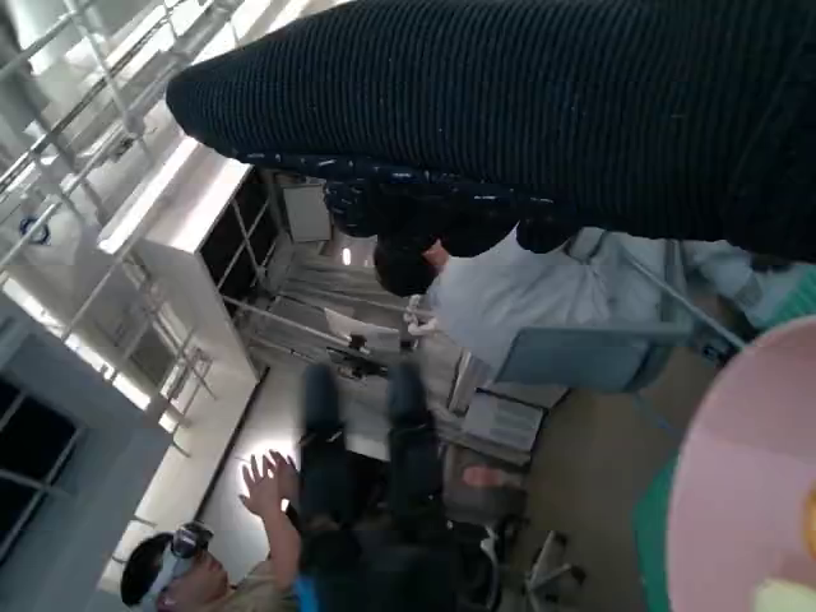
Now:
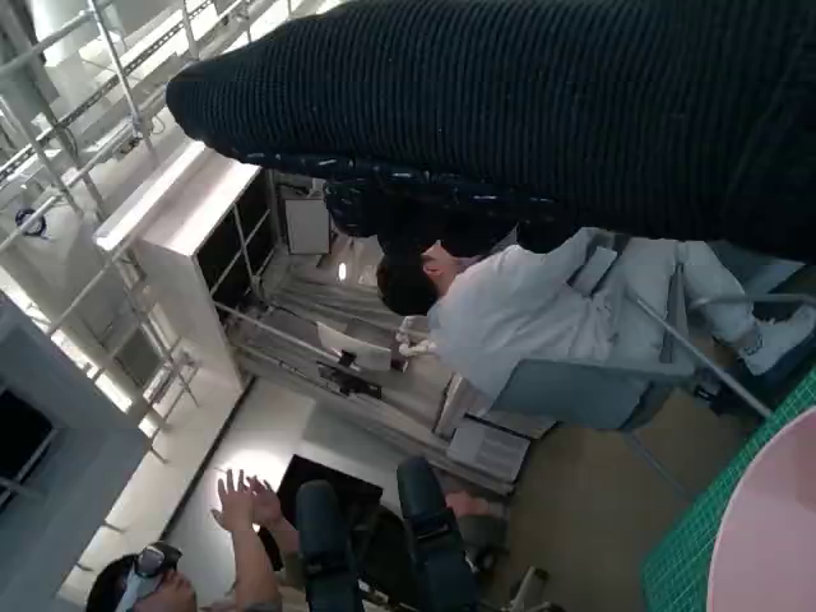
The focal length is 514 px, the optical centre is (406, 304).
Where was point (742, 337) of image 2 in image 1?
[741, 291]
